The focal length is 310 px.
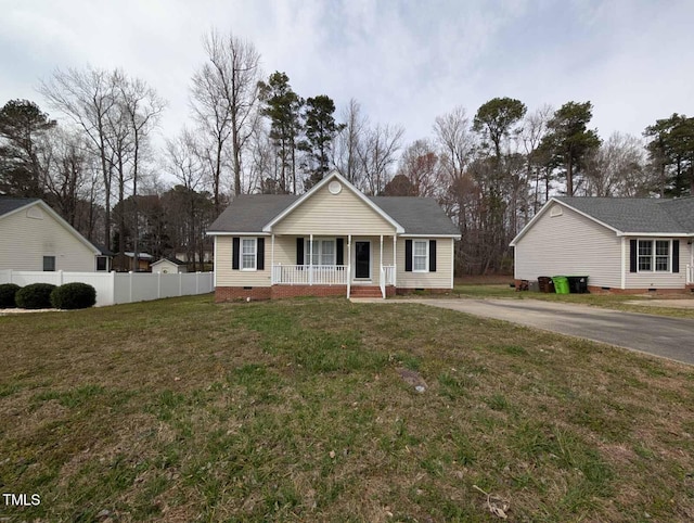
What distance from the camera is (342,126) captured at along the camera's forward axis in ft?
99.2

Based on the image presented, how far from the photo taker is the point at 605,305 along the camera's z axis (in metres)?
11.1

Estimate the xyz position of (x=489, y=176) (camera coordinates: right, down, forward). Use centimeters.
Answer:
(1516, -905, 3259)

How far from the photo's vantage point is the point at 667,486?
2213 mm

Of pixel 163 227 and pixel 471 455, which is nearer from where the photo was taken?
pixel 471 455

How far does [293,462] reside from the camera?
8.09ft

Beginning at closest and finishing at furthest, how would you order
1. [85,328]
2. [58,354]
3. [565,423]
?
[565,423], [58,354], [85,328]

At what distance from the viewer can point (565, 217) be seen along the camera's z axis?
18.2 meters

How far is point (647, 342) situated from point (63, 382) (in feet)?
30.8

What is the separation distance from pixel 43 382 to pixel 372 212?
39.1ft

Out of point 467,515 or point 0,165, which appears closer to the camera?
point 467,515

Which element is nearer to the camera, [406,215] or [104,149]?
[406,215]

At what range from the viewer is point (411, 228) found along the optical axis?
15.5m

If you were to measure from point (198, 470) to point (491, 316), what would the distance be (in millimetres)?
7996

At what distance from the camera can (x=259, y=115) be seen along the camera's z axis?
27125 millimetres

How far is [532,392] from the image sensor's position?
11.8 ft

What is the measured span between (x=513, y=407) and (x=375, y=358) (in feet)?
6.11

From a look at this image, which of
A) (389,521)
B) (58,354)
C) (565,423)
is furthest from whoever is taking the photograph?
(58,354)

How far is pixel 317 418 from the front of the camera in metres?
3.06

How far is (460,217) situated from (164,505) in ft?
113

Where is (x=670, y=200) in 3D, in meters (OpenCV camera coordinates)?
(19.50, -3.69, 18.47)

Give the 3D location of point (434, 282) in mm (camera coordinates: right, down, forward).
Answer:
(4354, 1055, 15289)

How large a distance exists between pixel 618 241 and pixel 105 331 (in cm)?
2102
